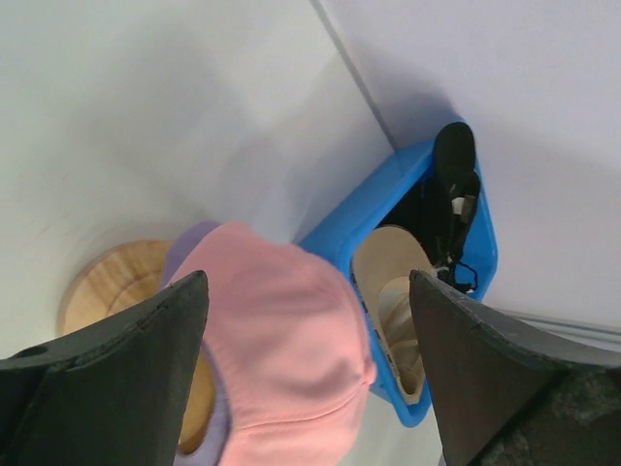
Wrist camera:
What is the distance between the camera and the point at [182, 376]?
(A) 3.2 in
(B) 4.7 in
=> B
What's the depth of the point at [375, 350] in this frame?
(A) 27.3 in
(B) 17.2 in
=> B
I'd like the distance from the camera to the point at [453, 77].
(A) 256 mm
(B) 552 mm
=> B
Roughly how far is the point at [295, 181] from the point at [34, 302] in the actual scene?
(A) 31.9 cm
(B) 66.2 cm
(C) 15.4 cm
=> A
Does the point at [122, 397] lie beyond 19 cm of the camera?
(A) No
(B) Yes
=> A
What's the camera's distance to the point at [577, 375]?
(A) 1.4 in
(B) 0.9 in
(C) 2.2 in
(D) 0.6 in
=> C
